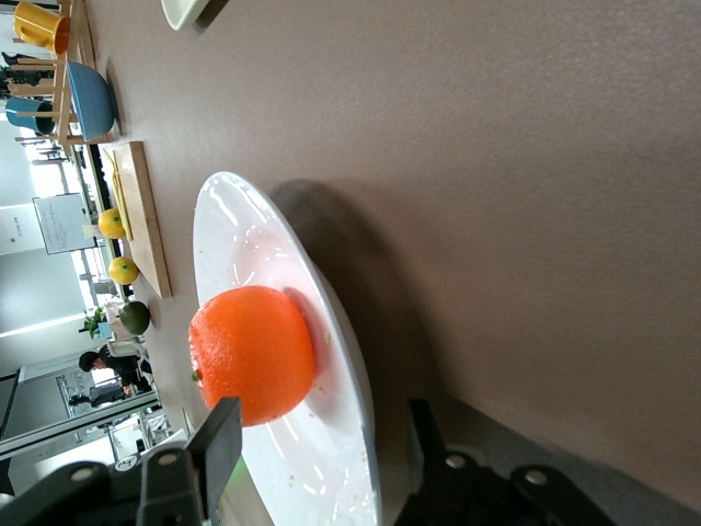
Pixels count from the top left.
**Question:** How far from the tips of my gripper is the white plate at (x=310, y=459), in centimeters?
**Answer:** approximately 11.4 cm

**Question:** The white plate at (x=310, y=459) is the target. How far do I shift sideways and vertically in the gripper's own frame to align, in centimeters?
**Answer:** left 1.5 cm, down 7.0 cm

